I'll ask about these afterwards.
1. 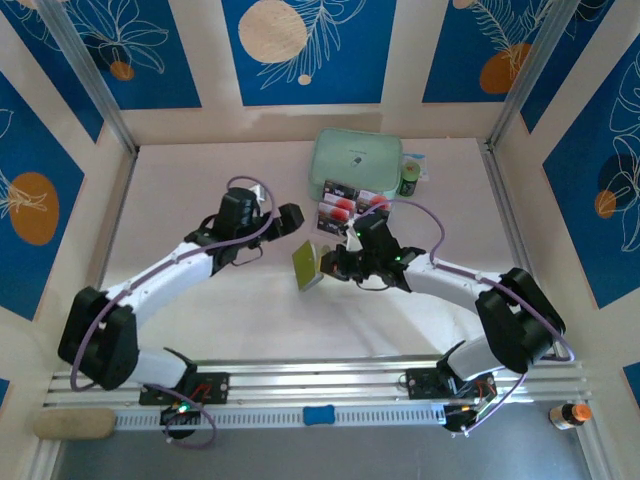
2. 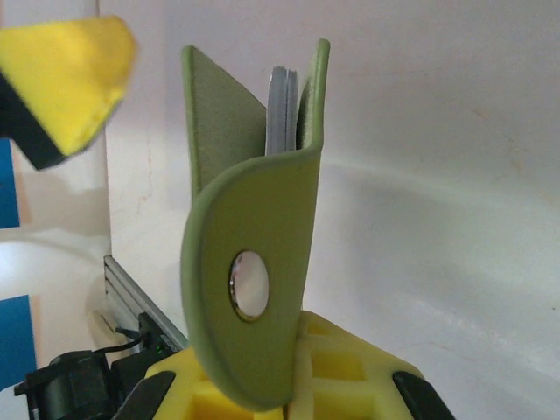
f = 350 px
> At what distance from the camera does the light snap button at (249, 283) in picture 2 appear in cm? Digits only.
5.6
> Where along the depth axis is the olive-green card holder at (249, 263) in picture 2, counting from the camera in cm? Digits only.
5.7
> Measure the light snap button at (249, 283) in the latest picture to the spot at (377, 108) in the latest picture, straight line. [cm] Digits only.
14.6
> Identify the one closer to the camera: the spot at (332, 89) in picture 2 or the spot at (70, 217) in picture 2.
spot at (332, 89) in picture 2
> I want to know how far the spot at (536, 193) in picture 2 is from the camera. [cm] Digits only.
12.7
